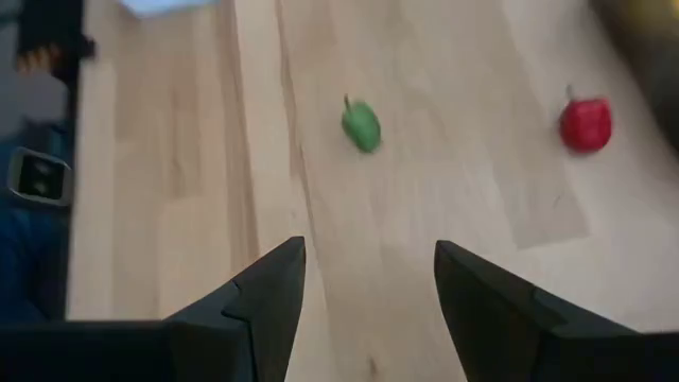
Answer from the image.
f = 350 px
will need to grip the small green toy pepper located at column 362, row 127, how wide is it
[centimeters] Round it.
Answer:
3 centimeters wide.
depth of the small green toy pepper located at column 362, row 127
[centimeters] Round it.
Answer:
Looks like 26 centimeters.
